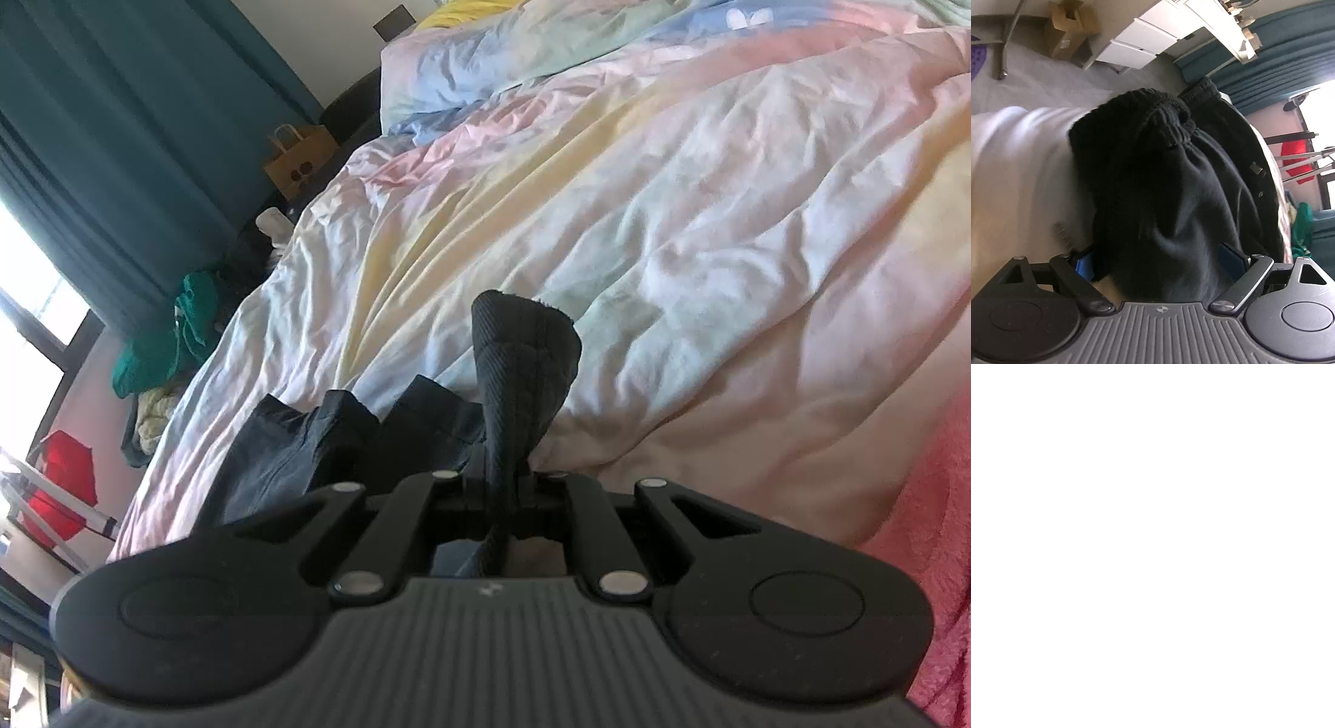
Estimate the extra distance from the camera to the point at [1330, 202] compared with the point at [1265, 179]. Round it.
48 in
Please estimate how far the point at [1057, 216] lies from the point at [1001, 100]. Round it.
35 in
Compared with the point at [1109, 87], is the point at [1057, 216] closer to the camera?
Yep
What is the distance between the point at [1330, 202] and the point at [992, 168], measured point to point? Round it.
94 in
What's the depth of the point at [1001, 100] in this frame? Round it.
28 in
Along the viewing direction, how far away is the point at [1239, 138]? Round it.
14 in
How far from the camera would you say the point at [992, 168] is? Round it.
5 in
